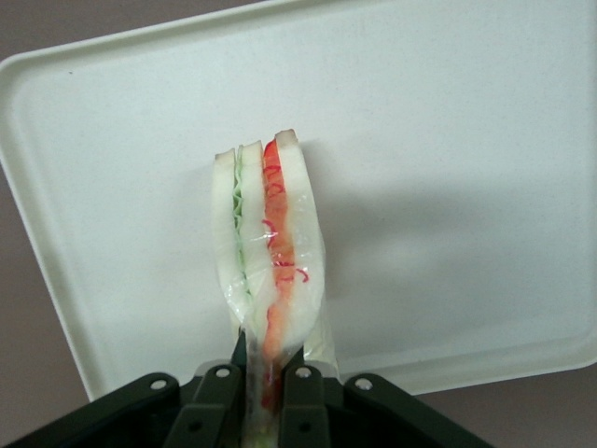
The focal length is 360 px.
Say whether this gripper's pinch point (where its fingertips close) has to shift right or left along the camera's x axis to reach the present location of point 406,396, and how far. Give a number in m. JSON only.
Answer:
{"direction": "right", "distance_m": 0.043}

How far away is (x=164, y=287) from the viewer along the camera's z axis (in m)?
0.252

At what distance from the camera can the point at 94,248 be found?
246 mm

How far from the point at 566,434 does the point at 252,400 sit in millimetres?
287

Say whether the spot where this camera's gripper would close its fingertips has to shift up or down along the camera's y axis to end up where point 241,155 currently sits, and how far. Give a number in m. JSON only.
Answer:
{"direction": "up", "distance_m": 0.089}

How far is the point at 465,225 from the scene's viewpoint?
0.790 ft

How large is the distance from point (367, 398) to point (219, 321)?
0.569ft

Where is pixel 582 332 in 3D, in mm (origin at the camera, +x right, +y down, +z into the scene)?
(202, 75, 259)

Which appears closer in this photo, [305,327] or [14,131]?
[305,327]

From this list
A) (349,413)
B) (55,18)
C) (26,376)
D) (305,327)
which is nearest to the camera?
(349,413)

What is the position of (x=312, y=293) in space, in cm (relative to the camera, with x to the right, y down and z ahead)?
(0.4, 2.6, 14.6)

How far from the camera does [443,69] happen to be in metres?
0.219

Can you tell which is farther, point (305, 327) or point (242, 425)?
point (305, 327)

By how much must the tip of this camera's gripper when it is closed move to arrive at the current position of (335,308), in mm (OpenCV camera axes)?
(36, 3, 91)

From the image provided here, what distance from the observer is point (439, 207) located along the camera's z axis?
0.238 meters

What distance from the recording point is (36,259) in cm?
24.9

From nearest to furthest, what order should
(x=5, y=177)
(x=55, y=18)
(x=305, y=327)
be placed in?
(x=305, y=327) < (x=55, y=18) < (x=5, y=177)

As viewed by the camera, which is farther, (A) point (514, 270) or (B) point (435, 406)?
(B) point (435, 406)

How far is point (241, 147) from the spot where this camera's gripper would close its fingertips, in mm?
97

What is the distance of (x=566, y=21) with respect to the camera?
0.213m

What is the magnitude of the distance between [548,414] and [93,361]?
0.344 m

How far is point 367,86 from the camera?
22.1cm

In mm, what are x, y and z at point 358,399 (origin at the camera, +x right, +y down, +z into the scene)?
(17, 49, 103)

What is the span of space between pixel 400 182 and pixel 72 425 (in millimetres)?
204

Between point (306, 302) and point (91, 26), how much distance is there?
20.9 cm

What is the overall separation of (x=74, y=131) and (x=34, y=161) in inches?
1.35

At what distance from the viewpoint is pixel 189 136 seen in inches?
8.99
